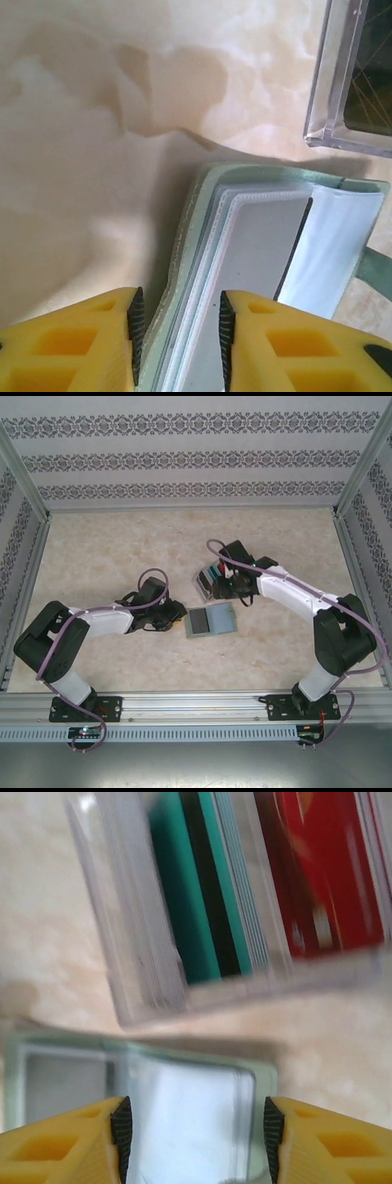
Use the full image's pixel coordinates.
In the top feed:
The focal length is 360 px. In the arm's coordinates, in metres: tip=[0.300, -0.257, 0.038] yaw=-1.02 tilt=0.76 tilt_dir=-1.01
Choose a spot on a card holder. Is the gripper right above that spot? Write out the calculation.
Card holder: pixel (278, 245)
Where the gripper would land: (130, 264)
Offset right in the image ~ 0.057 m
Offset up in the image ~ -0.014 m, ignoring height (the point only appears above the landing spot because of the viewpoint)
Image right, in the arm's axes = (cos(yaw), sin(yaw)) = (cos(-1.02), sin(-1.02)) = (0.523, -0.852)
Image up, in the arm's axes = (-sin(yaw), cos(yaw)) = (0.852, 0.523)
Move = offset right * image right + offset up * image up = 0.057 * (0.523, -0.852) + (-0.014) * (0.852, 0.523) = (0.018, -0.056) m
New position = tip + move = (0.300, -0.257) + (0.018, -0.056) = (0.318, -0.313) m
Distance to move = sqrt(0.018**2 + (-0.056)**2) = 0.059 m
Lined up (within 0.02 m)? 0.059 >= 0.02, so no
